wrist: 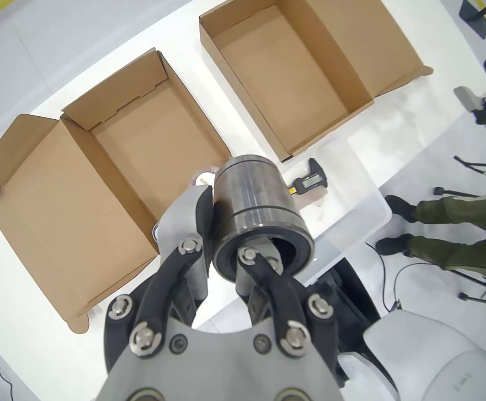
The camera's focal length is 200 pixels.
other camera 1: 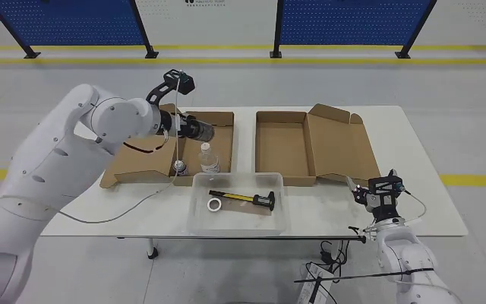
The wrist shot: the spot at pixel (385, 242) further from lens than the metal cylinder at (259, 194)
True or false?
true
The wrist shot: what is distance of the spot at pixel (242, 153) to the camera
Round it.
0.44 metres
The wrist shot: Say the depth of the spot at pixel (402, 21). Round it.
0.50 metres
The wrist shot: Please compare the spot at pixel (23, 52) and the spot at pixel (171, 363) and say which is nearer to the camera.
the spot at pixel (171, 363)
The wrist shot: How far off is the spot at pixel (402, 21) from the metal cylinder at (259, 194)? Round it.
0.73 metres
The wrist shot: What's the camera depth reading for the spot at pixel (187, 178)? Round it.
0.42 metres
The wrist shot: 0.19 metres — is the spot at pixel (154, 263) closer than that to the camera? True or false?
false
